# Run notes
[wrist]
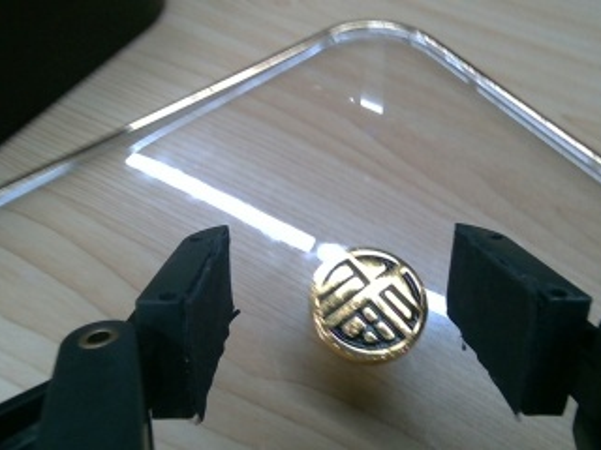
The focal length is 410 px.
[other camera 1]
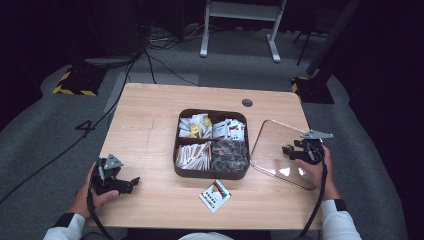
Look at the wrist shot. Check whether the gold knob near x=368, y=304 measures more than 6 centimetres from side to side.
No
